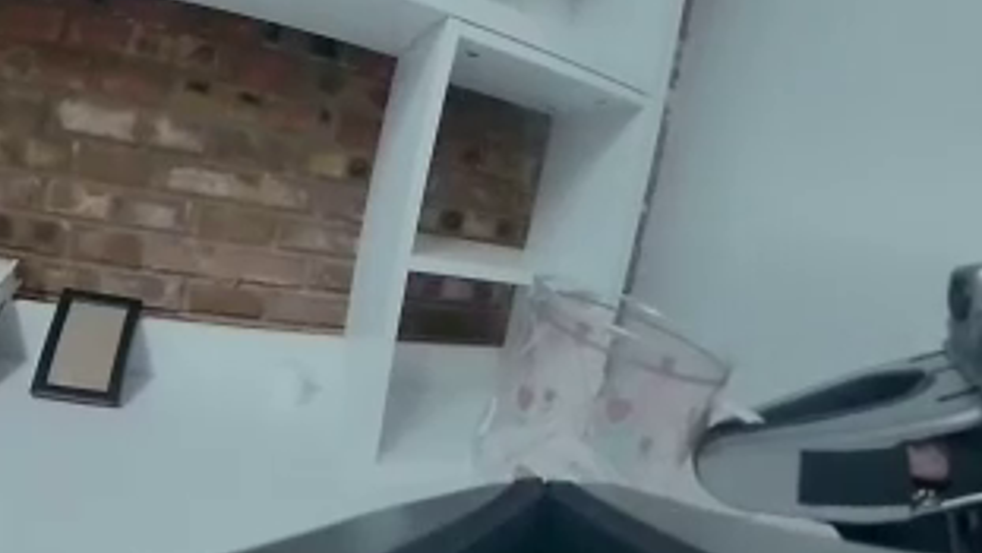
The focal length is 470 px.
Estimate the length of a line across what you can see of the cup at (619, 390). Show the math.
Real size ≈ 8.0 cm
Opposite edges: (496, 375), (715, 403)
Size in the image = √((715 − 496)² + (403 − 375)²) = 221 px
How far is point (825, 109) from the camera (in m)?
0.747
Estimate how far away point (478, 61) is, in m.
0.543
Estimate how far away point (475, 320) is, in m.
0.882
